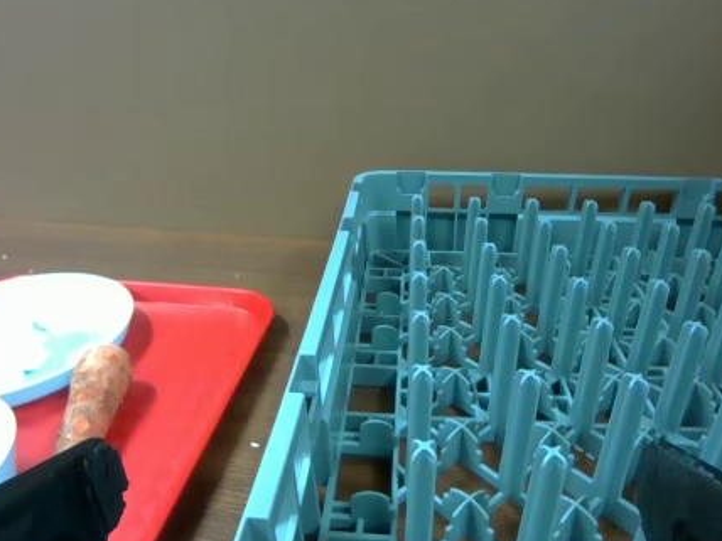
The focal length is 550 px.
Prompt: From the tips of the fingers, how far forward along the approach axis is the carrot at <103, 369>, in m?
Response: Roughly 0.227 m

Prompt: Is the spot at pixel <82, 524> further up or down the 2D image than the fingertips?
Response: Down

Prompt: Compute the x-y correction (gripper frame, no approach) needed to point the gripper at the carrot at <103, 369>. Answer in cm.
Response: Left 18.3 cm / down 14.1 cm

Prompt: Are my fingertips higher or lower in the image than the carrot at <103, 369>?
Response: Lower

